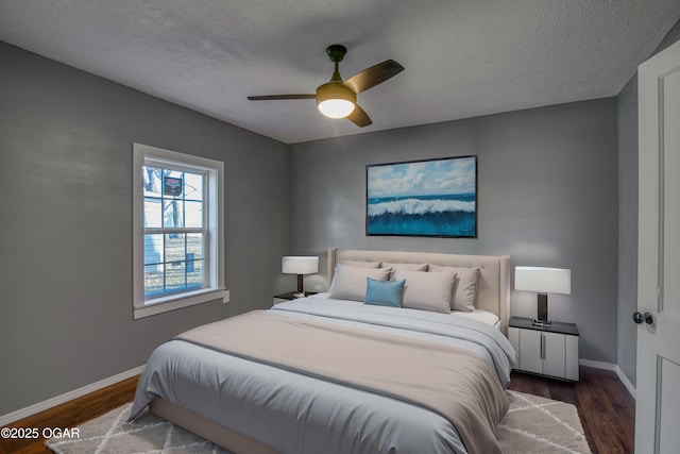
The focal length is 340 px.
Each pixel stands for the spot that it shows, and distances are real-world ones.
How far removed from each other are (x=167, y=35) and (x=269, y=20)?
2.36ft

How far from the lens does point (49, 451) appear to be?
204 centimetres

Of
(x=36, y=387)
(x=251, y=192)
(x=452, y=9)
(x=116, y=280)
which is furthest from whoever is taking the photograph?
(x=251, y=192)

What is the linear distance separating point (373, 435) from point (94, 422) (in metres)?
2.10

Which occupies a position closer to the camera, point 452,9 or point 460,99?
point 452,9

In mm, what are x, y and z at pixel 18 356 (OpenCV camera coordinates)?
(-2279, 919, 2381)

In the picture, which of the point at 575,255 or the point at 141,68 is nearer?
the point at 141,68

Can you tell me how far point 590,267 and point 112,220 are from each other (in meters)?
4.43

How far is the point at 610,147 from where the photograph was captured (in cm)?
317

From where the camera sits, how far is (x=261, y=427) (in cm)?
175

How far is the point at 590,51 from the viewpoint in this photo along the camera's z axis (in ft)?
7.77

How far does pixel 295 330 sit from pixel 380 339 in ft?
2.08

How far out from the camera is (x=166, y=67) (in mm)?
2639

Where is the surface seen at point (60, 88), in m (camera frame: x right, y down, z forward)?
(-2.17, -1.07, 2.60)

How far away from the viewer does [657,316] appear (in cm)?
156

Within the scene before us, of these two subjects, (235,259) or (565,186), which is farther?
(235,259)

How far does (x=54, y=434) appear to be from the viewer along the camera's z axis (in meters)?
2.21

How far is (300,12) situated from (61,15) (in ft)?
4.73

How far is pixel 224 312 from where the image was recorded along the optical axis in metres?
4.01

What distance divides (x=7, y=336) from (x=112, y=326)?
0.68 m

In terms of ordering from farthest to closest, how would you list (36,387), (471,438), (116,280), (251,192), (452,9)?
(251,192)
(116,280)
(36,387)
(452,9)
(471,438)

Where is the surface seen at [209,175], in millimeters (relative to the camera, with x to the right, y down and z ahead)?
(-1513, -593, 3902)

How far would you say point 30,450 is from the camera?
2.05 m
